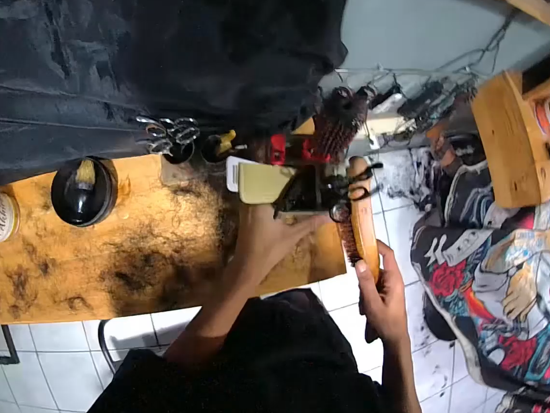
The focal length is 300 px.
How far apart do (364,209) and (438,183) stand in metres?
1.096

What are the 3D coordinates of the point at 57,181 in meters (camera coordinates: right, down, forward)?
(-0.307, -0.037, 0.339)

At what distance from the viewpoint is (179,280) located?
0.399 metres

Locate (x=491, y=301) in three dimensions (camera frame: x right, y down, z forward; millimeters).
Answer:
(807, 332, 828)

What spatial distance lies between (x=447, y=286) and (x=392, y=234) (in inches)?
15.64

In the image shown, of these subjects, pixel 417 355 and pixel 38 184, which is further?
pixel 417 355

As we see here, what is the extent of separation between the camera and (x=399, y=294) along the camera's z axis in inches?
14.10

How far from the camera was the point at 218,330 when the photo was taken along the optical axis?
35.0 cm

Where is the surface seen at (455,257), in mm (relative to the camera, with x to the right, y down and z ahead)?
(791, 212, 1101)

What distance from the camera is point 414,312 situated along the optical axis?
1.367 m

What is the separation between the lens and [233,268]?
353 millimetres

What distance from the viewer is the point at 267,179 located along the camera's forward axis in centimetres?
31.2

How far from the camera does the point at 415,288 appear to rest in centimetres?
138.2

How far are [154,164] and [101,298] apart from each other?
0.720 ft

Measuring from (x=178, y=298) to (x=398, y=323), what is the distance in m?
0.308

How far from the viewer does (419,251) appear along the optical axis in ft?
4.490

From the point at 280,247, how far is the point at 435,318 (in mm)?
1491

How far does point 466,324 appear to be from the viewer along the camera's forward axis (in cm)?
101.5

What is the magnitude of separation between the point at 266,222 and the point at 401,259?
1.275m
